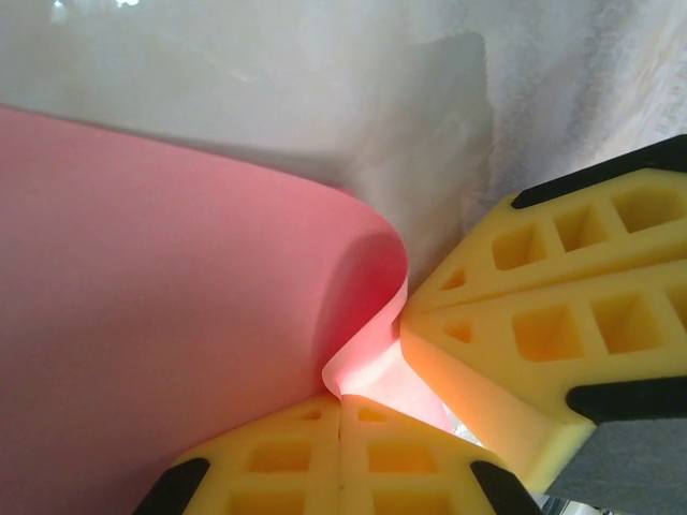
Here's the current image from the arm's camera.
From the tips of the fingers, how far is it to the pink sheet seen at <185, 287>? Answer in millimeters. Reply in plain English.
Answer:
The pink sheet seen at <185, 287> lies roughly 54 mm from the fingertips.
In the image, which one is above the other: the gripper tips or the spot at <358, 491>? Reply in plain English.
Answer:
The gripper tips appear above the spot at <358, 491> in the image.
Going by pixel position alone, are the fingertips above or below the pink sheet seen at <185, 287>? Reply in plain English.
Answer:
The fingertips appear below the pink sheet seen at <185, 287> in the image.
